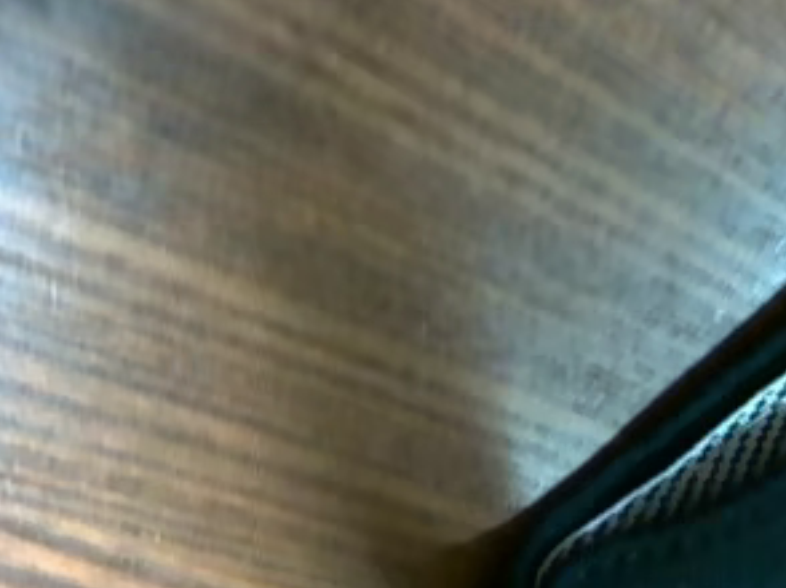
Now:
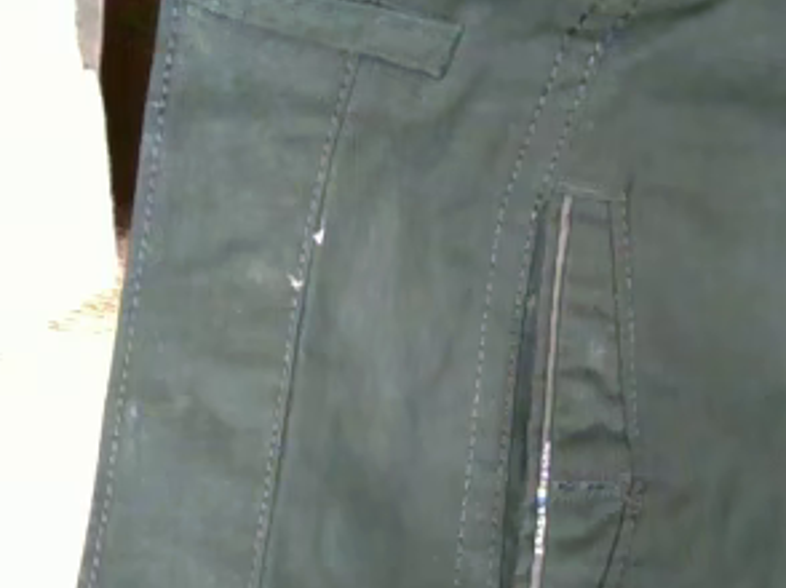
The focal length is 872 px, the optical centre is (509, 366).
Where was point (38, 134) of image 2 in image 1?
out of view
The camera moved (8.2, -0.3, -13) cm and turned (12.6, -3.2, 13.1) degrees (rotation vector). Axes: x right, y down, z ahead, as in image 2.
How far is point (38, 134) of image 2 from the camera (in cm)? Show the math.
Same point in image 1: out of view, so can't triangulate
Depth ≈ 14.4 cm
